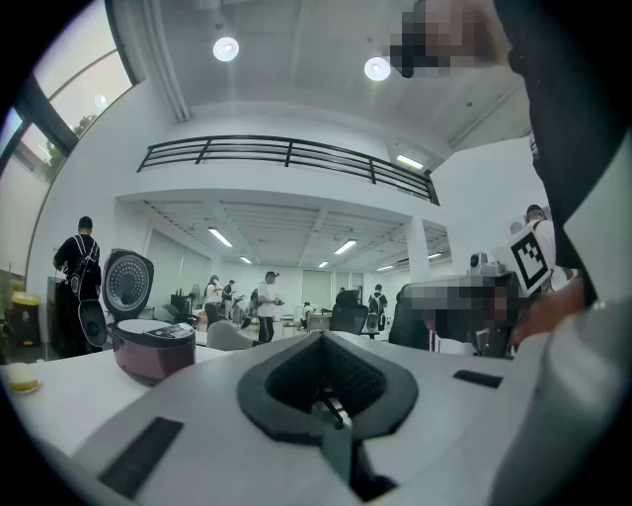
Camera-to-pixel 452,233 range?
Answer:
2.24 m
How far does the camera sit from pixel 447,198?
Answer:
2.30 m
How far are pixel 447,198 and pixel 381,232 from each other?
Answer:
1.65 m
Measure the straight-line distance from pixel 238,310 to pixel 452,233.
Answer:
6.02 m
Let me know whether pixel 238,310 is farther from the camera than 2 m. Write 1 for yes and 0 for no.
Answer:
1
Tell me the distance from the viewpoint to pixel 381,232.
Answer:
3.48 m
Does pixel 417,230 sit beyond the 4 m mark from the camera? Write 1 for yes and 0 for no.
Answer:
0
